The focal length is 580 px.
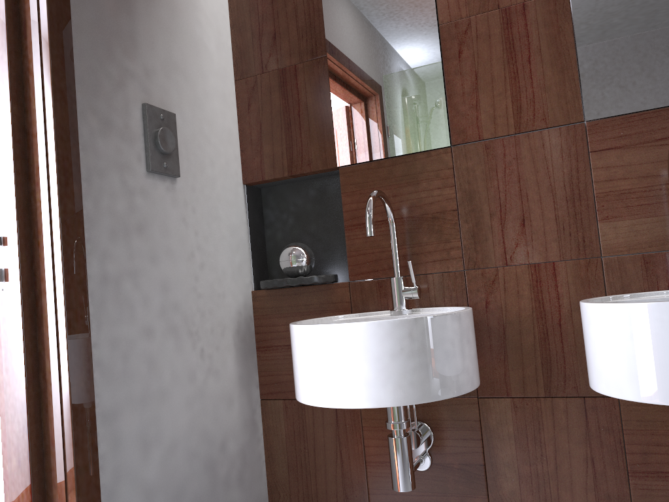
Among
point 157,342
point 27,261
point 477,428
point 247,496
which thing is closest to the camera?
point 27,261

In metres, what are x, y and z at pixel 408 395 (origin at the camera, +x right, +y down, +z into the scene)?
(0.14, 0.28, 1.11)

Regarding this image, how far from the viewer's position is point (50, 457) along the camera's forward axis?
110cm

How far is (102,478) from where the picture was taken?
1.14m

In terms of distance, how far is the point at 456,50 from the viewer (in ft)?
4.85

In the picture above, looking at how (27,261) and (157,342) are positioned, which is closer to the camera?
(27,261)

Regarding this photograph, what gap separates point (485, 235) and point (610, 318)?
47cm

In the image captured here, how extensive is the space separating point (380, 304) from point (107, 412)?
0.72 meters

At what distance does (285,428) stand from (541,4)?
130 centimetres

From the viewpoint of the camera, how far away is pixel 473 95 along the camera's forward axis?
4.79 ft

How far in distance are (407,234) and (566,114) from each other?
0.48 meters

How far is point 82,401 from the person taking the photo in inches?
43.9

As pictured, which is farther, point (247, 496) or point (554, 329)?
point (247, 496)

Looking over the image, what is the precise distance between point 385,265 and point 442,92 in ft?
1.55

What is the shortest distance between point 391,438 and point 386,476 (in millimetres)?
250

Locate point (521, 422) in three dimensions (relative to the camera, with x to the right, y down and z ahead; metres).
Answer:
(0.45, 0.41, 1.39)

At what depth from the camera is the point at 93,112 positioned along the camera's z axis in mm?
1224

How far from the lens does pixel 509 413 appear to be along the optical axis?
4.61 ft

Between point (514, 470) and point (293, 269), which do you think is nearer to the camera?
point (514, 470)

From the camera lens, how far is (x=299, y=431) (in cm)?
164

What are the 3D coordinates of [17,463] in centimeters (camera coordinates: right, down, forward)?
(-60, 40, 110)

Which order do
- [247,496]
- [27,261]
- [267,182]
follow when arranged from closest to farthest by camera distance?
1. [27,261]
2. [247,496]
3. [267,182]

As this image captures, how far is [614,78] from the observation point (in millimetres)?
1326
